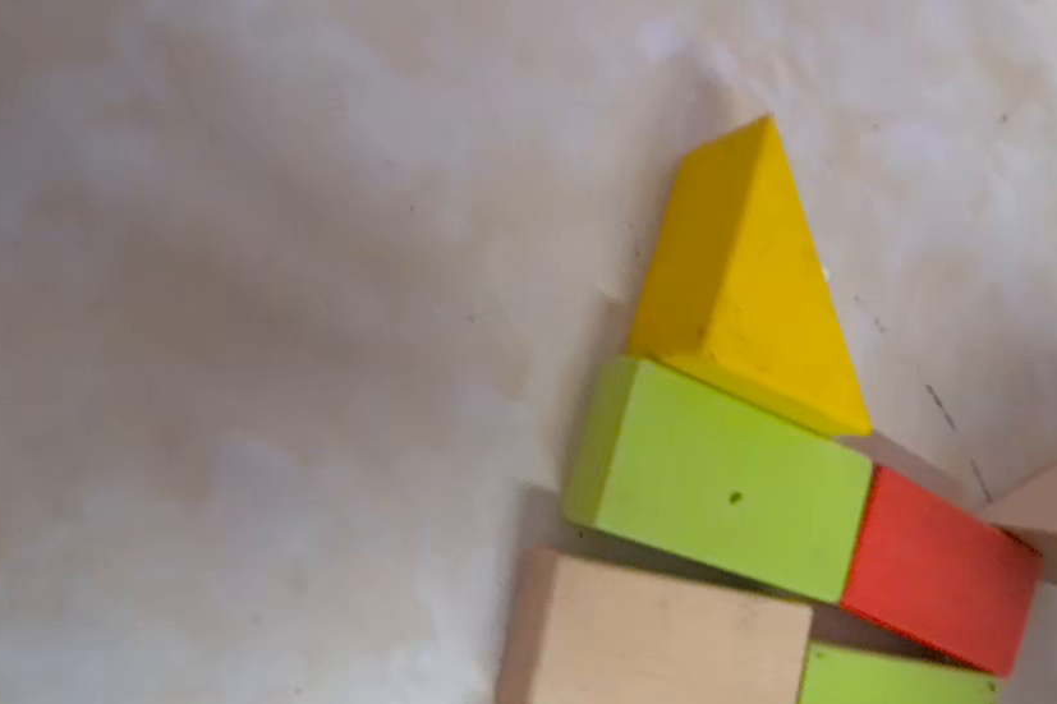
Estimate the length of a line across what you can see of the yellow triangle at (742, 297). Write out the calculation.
Physical span ≈ 3.6 cm
Edges: (629, 333), (824, 272)
Span in the image = √((824 − 629)² + (333 − 272)²) = 204 px
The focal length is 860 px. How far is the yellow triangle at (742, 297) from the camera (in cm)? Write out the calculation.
Distance = focal length × physical span / span in the image = 860 × 3.6 / 204 = 15.2 cm
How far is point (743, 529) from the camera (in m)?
0.165
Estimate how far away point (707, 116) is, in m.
0.173
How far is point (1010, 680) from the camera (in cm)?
22.7
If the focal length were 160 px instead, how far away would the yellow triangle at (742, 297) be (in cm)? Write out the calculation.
Distance = focal length × physical span / span in the image = 160 × 3.6 / 204 = 2.8 cm
